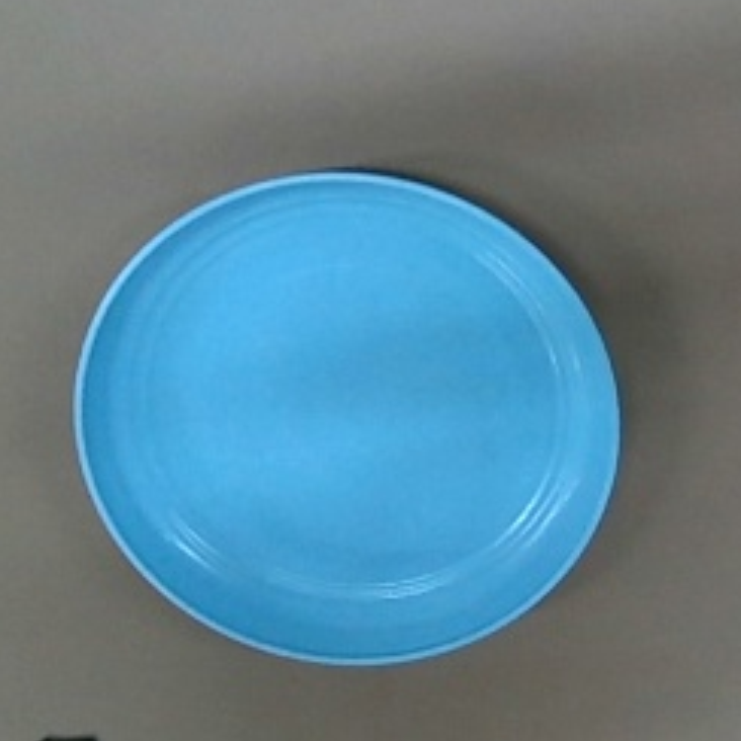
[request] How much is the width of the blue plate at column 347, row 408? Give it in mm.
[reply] 196 millimeters.
